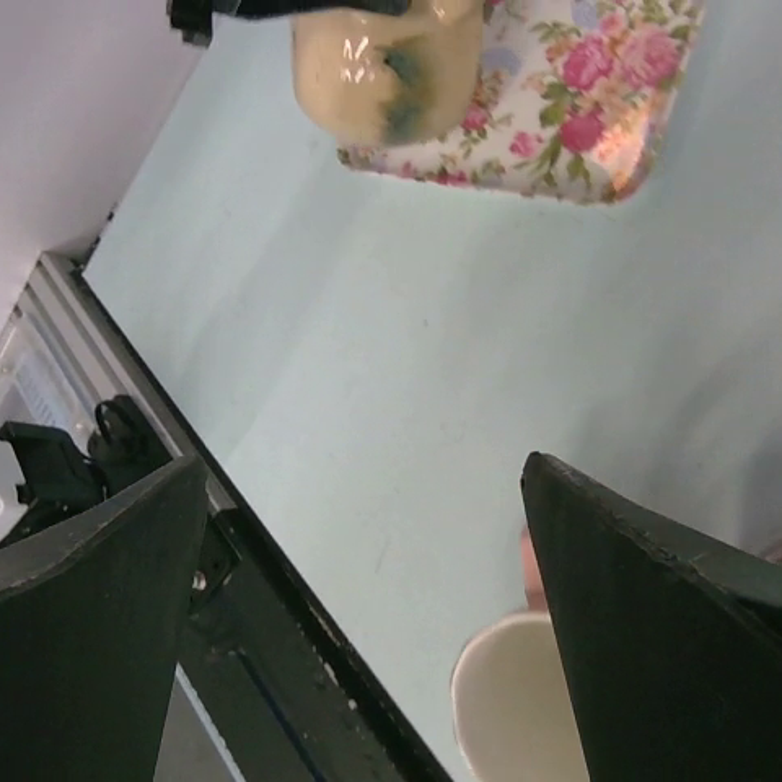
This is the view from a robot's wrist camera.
In this image, the white mug sits on the gripper's right.
In this image, the depth of the white mug is roughly 11in.
